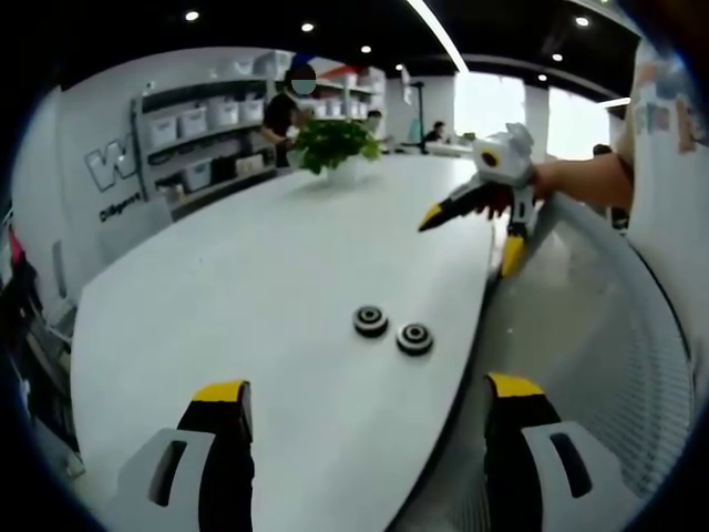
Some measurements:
What's the depth to the green plant at (326, 143), in inches? A rough figure will do. Just the number.
30
Is the small metal wheel at (370, 320) more than 4 inches wide, edge to edge? Reply YES or NO.
NO
